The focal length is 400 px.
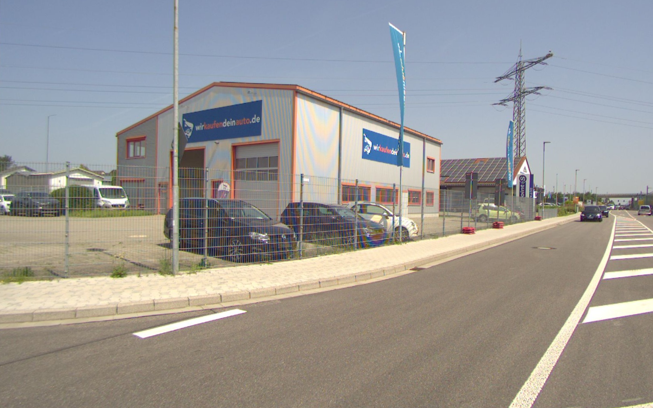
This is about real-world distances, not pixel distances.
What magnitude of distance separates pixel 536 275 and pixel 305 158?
16300 mm

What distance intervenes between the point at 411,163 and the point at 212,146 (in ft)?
58.2

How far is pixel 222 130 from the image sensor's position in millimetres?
25750

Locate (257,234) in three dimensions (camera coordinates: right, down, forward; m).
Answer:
(-1.65, 0.70, 9.55)

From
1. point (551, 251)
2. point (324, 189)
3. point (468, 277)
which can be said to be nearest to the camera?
point (468, 277)

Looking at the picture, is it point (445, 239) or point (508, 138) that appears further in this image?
point (508, 138)

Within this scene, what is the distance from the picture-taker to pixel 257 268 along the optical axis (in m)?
8.47

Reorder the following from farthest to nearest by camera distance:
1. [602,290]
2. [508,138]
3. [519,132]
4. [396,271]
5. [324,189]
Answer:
[519,132] > [508,138] > [324,189] > [396,271] > [602,290]

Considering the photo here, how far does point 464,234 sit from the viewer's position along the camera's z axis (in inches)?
693

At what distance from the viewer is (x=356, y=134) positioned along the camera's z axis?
27.8 m

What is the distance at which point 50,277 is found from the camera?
24.4 ft

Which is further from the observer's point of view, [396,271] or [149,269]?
[396,271]

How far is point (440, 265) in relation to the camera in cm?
1008

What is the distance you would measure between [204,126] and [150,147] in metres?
6.82

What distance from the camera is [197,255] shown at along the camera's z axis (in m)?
10.3

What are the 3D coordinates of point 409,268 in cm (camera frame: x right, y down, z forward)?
(202, 150, 975)

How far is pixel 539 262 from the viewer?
35.3 ft

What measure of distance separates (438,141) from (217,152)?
23635 millimetres

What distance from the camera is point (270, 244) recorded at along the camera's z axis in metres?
9.53

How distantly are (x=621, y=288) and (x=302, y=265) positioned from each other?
244 inches

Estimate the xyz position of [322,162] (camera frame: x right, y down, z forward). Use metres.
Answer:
(-0.23, -2.47, 24.69)

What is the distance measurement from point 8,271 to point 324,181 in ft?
60.2

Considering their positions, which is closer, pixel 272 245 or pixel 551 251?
pixel 272 245
